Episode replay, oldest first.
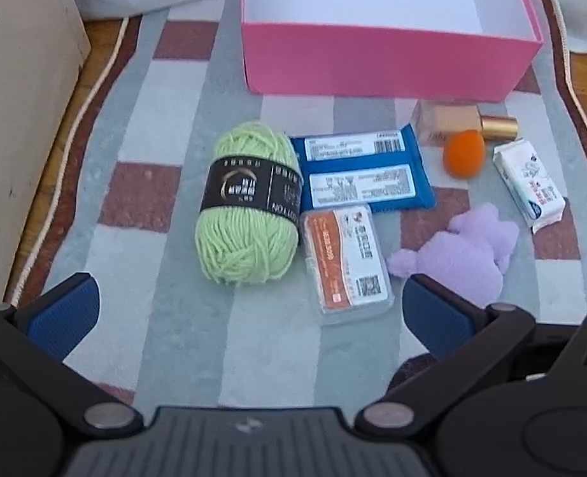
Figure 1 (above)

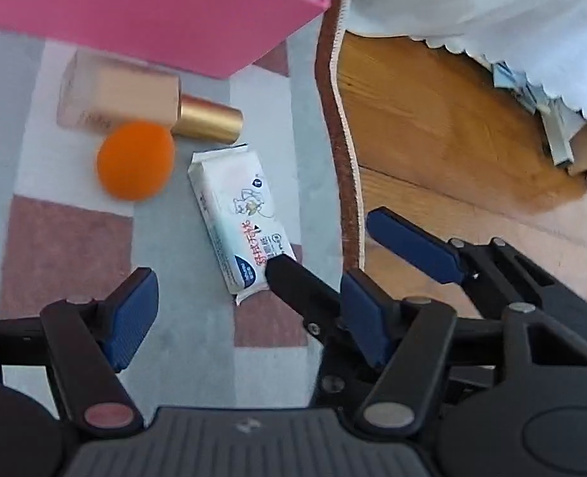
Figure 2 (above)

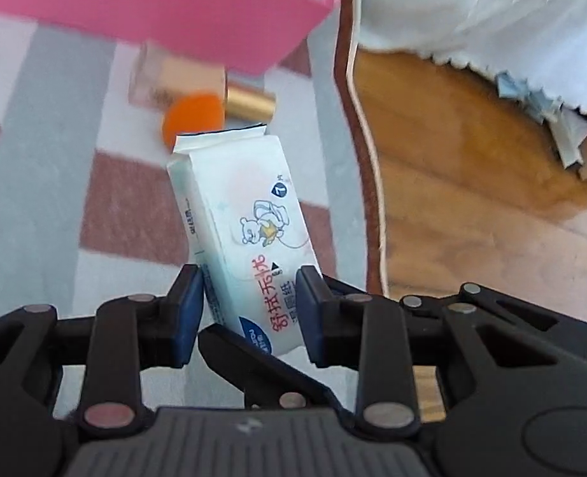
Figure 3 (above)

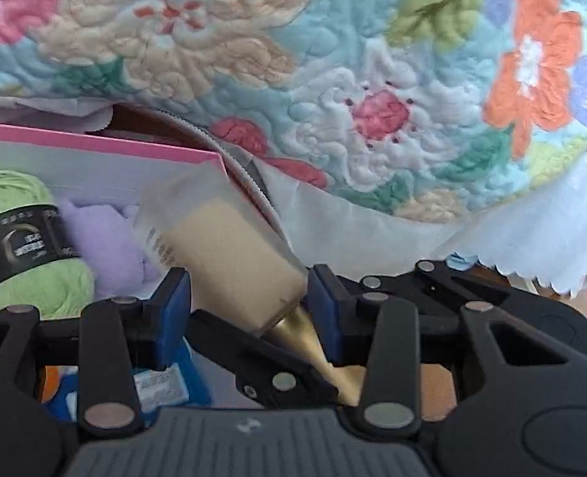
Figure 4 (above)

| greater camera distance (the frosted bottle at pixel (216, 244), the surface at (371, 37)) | The surface at (371, 37). |
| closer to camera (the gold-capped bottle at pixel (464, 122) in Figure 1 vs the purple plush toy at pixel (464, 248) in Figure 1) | The purple plush toy. |
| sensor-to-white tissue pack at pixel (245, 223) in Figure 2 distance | 272 millimetres. |
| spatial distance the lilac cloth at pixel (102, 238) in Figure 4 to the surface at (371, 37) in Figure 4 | 241 millimetres. |
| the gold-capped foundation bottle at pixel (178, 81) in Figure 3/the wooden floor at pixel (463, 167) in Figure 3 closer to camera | The gold-capped foundation bottle. |
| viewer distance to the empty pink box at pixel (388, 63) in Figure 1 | 412 millimetres. |
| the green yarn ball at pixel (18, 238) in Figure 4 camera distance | 268 millimetres. |
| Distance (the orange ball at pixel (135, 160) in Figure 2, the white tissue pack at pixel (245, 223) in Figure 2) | 76 millimetres. |
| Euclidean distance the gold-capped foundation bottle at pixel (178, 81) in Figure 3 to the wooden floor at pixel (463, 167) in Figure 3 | 382 millimetres. |
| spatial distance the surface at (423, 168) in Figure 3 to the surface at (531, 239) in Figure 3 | 230 millimetres. |
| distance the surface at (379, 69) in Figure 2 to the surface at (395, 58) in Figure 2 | 45 millimetres. |
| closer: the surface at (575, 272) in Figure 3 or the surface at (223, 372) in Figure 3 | The surface at (223, 372) in Figure 3. |
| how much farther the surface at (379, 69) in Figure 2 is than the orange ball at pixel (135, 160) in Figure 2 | 240 millimetres. |
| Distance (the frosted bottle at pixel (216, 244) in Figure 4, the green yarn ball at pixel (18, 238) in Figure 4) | 184 millimetres. |
